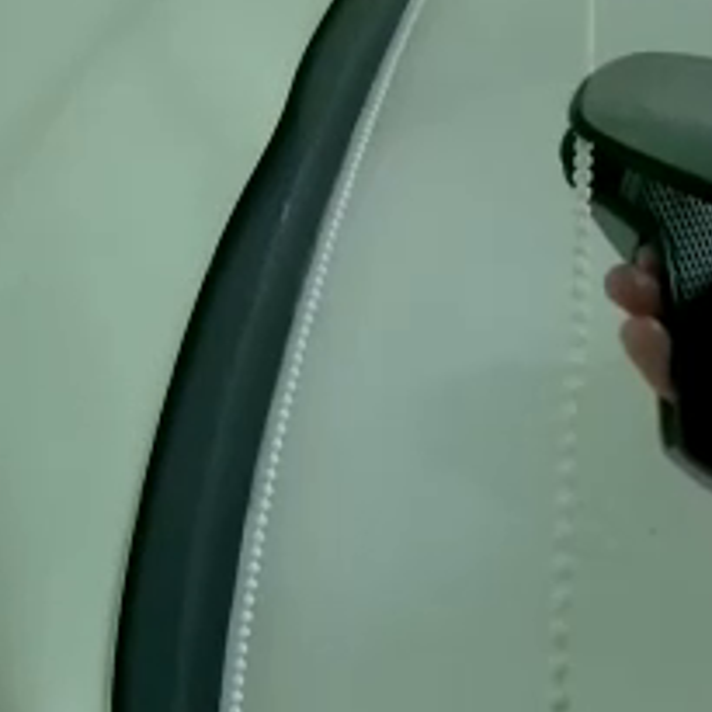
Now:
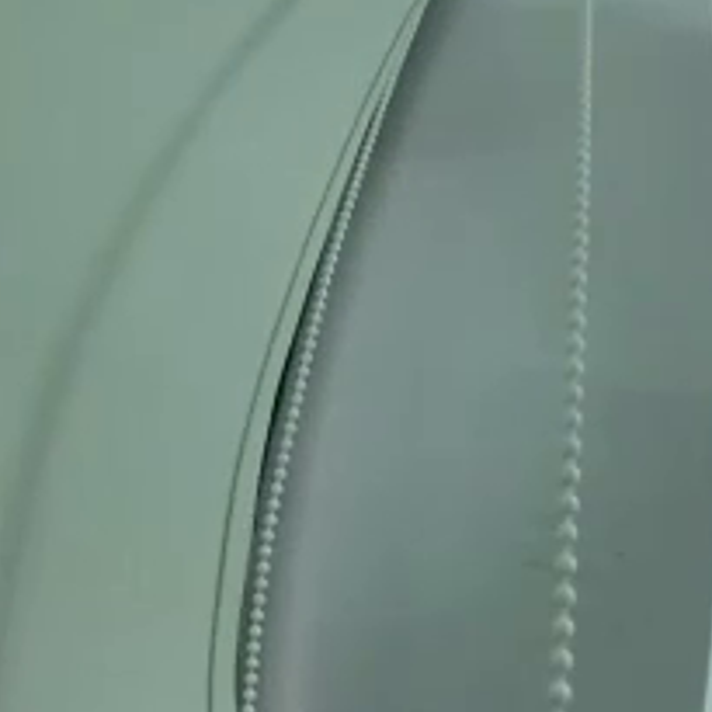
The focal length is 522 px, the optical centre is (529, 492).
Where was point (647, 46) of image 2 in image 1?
[652, 21]
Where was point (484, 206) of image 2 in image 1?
[484, 187]
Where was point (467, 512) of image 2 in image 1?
[468, 510]
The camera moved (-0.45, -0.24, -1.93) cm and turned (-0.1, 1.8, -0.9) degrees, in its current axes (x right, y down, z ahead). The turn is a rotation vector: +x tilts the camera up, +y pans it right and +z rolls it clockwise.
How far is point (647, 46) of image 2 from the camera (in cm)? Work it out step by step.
In image 1: (652, 21)
Lens distortion: too large to triangulate
Estimated depth ≈ 29.6 cm
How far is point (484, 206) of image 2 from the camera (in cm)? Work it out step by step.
In image 1: (484, 187)
Lens distortion: too large to triangulate
Estimated depth ≈ 27.6 cm
